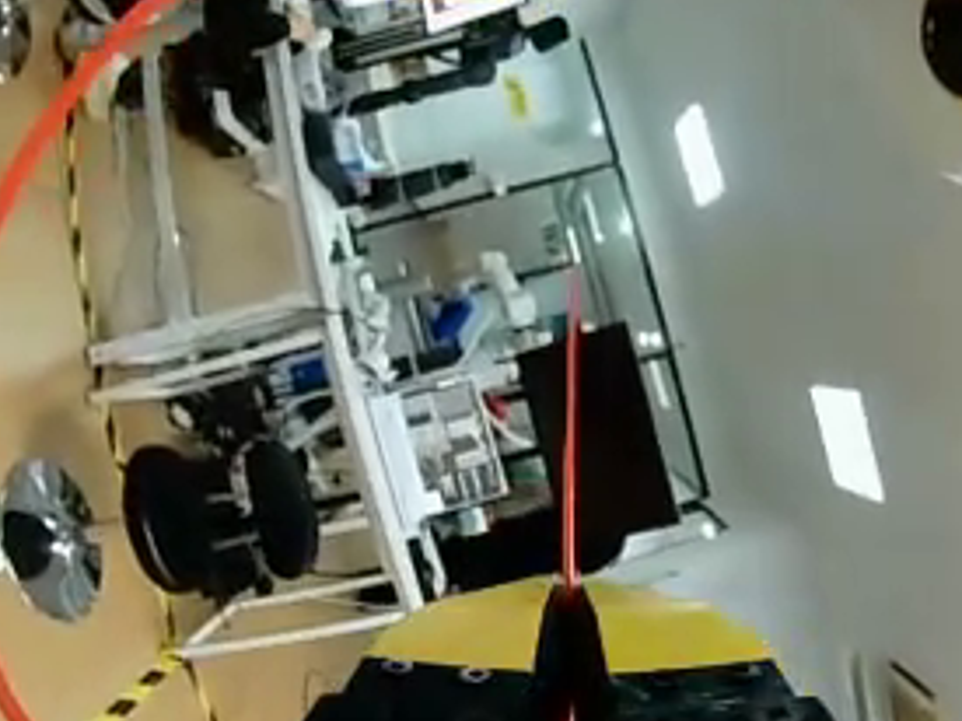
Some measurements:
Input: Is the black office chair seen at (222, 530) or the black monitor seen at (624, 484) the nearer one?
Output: the black office chair
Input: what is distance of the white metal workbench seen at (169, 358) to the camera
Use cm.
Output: 190 centimeters
